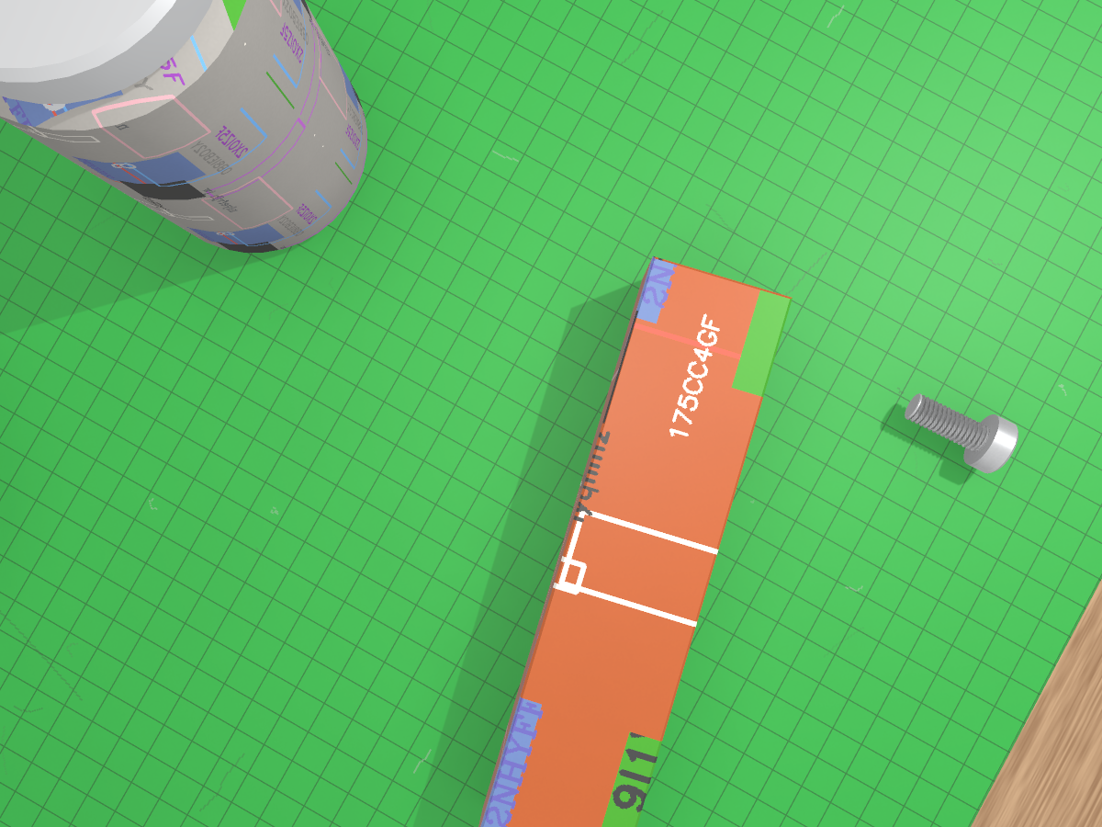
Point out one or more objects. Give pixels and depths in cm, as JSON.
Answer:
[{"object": "bolt", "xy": [967, 432], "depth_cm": 30.4}]

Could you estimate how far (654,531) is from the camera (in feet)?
0.914

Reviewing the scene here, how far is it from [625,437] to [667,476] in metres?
0.017

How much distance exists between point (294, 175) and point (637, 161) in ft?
0.398

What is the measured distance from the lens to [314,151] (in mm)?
270

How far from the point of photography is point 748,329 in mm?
281

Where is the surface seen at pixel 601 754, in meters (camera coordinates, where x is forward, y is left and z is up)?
(0.276, -0.015, -0.103)

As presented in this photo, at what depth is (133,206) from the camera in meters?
0.324

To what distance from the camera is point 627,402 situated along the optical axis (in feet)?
0.921

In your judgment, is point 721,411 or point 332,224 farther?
point 332,224

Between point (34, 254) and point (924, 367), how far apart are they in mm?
318

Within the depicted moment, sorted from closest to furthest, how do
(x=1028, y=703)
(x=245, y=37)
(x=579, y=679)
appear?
1. (x=245, y=37)
2. (x=579, y=679)
3. (x=1028, y=703)

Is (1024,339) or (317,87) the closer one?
(317,87)

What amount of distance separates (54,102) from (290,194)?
0.294ft

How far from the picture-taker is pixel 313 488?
319 millimetres

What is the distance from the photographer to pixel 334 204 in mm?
308

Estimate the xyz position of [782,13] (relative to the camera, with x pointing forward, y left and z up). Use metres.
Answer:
(0.325, -0.083, 0.143)

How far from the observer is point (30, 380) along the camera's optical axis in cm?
32.1
